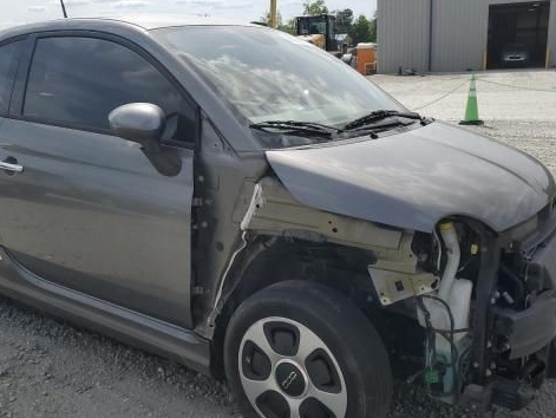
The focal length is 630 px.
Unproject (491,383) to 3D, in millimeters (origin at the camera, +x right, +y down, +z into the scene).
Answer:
(819, 669, 2452)

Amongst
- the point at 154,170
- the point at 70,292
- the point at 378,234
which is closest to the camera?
the point at 378,234

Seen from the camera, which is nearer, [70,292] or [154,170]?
[154,170]

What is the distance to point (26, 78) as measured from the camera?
11.6 feet

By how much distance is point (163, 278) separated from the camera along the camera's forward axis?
285cm

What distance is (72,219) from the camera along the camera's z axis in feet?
10.4

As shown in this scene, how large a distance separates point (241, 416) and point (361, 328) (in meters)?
0.90

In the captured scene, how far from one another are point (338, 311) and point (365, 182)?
0.50m

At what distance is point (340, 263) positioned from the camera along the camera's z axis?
2.60 meters

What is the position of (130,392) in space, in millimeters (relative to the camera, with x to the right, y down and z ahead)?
(-747, 930, 3161)

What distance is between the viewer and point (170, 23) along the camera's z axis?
325 centimetres

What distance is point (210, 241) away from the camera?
272 centimetres

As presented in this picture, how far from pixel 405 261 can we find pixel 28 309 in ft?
9.39

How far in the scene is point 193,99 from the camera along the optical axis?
2788 mm

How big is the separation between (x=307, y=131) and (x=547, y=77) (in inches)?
1009

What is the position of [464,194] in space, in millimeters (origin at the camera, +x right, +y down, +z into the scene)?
(715, -57, 2455)

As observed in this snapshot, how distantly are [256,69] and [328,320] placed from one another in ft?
4.51

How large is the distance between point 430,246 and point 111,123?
1.41 meters

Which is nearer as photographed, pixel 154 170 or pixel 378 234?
pixel 378 234

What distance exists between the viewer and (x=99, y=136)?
10.1ft

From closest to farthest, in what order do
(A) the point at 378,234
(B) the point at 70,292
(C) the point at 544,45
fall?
(A) the point at 378,234 < (B) the point at 70,292 < (C) the point at 544,45

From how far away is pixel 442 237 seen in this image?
2405 millimetres

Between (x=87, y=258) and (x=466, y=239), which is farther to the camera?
(x=87, y=258)
